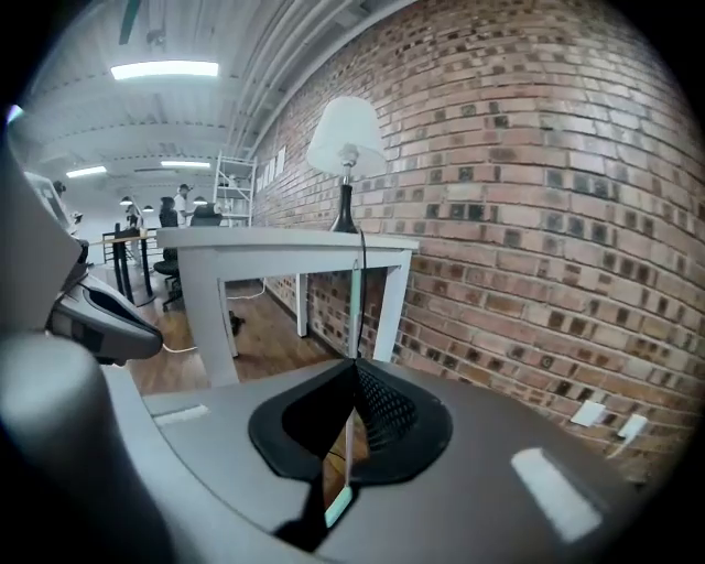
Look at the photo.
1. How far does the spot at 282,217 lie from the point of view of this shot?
Depth: 140.3 cm.
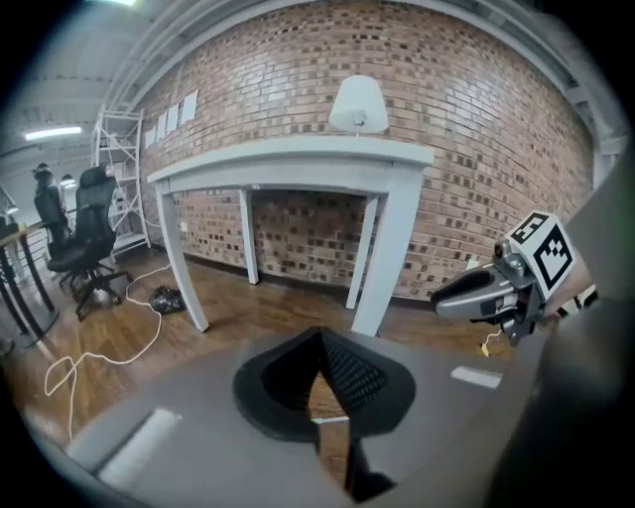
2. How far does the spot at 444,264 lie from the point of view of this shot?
Depth: 76.2 cm.
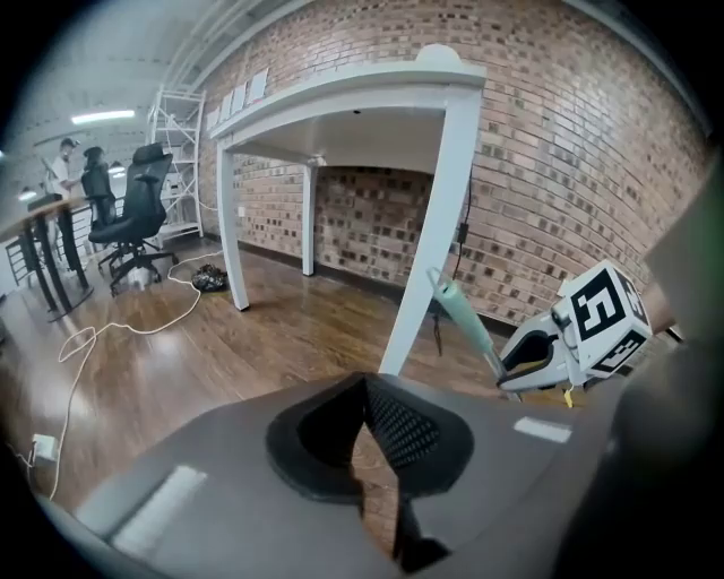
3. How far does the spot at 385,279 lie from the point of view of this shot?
Depth: 98.4 cm.
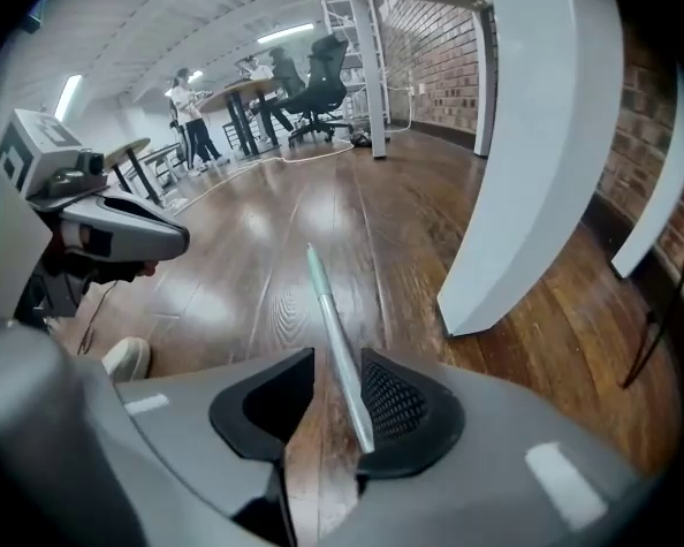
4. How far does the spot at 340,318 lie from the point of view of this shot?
Depth: 20.0 cm.
